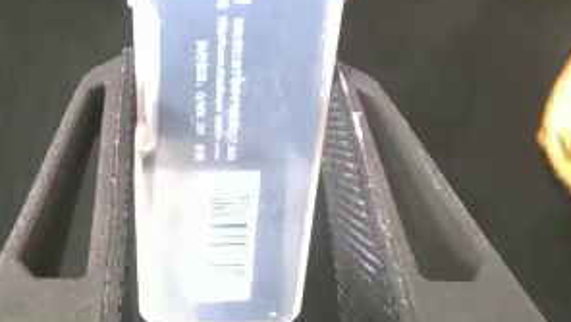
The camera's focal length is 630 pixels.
Input: Work out how much farther pixel (521,170) lies from the camera than pixel (20,319) does. A rough figure will do.
Output: Roughly 0.17 metres.
Input: Along the viewing direction, how far away is pixel (489,251)? A rough figure will do.
Output: Looks like 0.09 metres.
Input: Does the camera see pixel (265,265) at a greater distance than pixel (429,143)?
Output: Nope
Input: Along the viewing direction, how far away is pixel (315,49)? A rough figure will do.
Output: I'd estimate 0.11 metres.
Input: Say the depth of pixel (207,143). A rough figure will do.
Output: Approximately 0.11 metres.
Input: Let me check the distance from pixel (265,265) to pixel (521,170). A rough figure will do.
Output: approx 0.14 metres
